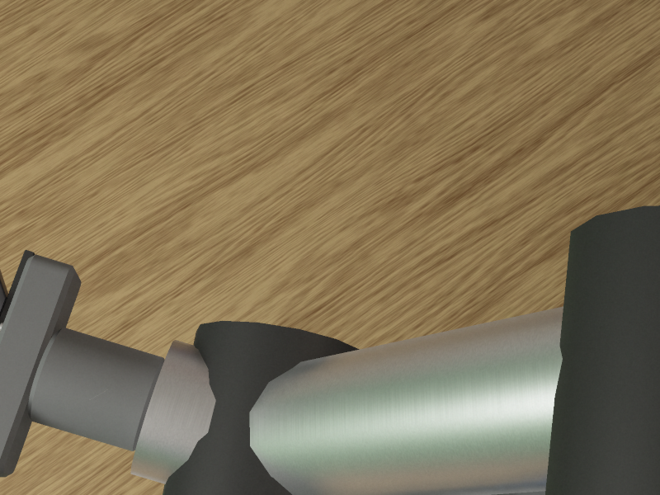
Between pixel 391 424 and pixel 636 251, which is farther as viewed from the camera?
pixel 391 424

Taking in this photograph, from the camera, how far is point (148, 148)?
1894 millimetres

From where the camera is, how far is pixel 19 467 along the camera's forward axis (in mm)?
1721

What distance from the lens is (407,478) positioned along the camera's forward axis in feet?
1.675

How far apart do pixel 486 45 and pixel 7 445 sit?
60.18 inches

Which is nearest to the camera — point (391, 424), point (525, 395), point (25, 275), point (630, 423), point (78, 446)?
point (630, 423)

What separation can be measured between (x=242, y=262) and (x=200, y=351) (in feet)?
3.986

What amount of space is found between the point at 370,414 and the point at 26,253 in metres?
0.246

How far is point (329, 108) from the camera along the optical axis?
1917 millimetres

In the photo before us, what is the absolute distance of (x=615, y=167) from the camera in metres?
1.880

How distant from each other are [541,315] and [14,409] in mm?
306

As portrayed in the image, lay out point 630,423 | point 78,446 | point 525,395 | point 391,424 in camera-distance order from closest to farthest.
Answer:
point 630,423
point 525,395
point 391,424
point 78,446

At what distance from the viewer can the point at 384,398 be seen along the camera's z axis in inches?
20.02

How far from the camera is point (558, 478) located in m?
0.417

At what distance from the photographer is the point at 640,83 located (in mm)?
1931

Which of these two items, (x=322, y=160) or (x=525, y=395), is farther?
(x=322, y=160)

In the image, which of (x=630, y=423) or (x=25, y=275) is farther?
(x=25, y=275)

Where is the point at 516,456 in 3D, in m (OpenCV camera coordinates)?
(0.082, 0.092, 0.460)

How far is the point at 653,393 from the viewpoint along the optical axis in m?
0.393

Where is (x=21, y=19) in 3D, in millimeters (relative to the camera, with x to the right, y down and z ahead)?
(-586, -433, 1976)

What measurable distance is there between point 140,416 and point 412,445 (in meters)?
0.177

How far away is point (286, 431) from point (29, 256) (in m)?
0.197

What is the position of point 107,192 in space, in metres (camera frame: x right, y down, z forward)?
(-0.399, -0.098, 1.868)
